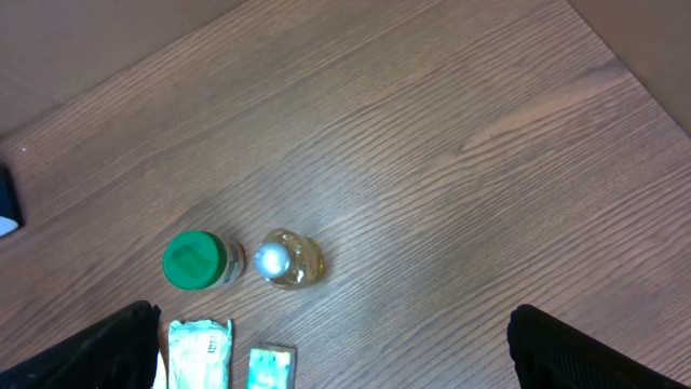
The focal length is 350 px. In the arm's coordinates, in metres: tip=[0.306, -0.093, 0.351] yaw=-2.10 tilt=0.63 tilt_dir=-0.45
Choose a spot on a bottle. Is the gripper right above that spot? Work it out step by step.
Bottle: at (202, 258)
Spot straight below the gripper: (361, 275)
Error right in the image ≈ -0.173 m
Error up in the image ≈ 0.019 m
Image right, in the arm's axes = (cos(yaw), sin(yaw)) = (cos(-2.10), sin(-2.10)) = (-0.505, -0.863)
Image up, in the arm's axes = (-sin(yaw), cos(yaw)) = (0.863, -0.505)
Move = error right * image right + error up * image up = -0.173 * (-0.505, -0.863) + 0.019 * (0.863, -0.505) = (0.104, 0.140) m
New position = tip + move = (0.306, -0.093) + (0.104, 0.140) = (0.410, 0.047) m
Distance to move = sqrt(0.104^2 + 0.140^2) = 0.174 m
Lined up (within 0.02 m)? 0.174 >= 0.02, so no
